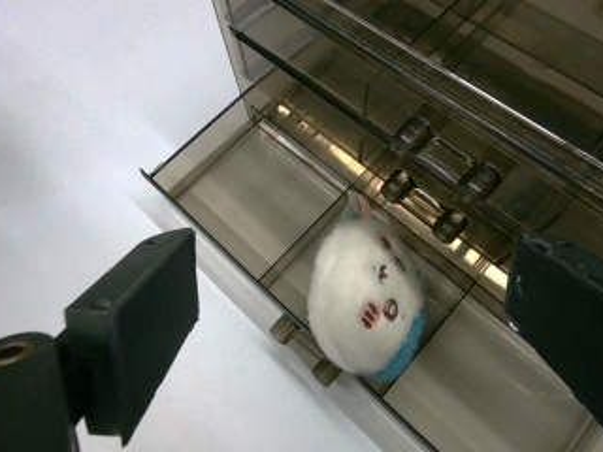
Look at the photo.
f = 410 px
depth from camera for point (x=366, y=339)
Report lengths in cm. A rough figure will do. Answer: It's 14 centimetres away.
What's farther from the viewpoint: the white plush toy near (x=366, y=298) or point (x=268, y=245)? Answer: Point (x=268, y=245) is deeper.
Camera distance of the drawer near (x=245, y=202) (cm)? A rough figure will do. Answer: Looks like 22 centimetres.
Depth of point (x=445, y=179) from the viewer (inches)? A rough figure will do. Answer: That's 5 inches.
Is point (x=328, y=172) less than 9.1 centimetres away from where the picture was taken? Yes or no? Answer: No.
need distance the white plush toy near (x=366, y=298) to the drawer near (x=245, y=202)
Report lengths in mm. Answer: Roughly 98 millimetres.
